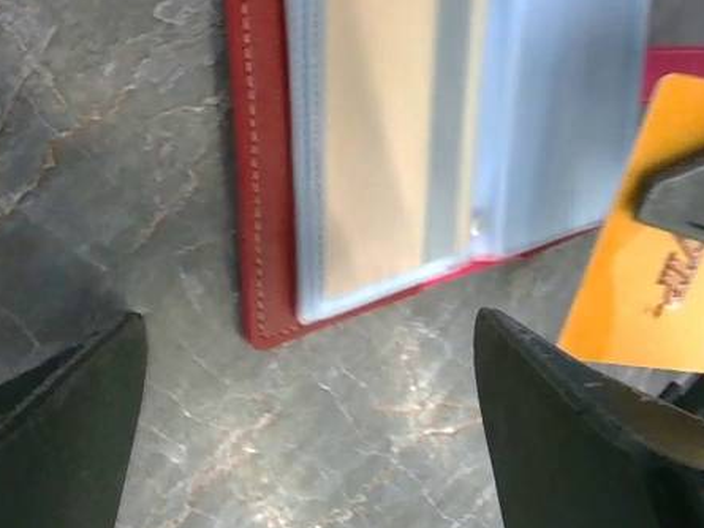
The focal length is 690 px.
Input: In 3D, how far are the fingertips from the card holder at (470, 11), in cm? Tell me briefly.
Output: 9 cm in a straight line.
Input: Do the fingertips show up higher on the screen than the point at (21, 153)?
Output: No.
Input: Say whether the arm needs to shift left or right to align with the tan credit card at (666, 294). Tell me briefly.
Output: Right, I think.
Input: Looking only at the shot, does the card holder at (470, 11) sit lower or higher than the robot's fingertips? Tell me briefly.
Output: In the shot, the card holder at (470, 11) appears higher than the robot's fingertips.
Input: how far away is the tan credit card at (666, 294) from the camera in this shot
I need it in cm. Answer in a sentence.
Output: The tan credit card at (666, 294) sits about 20 cm away.
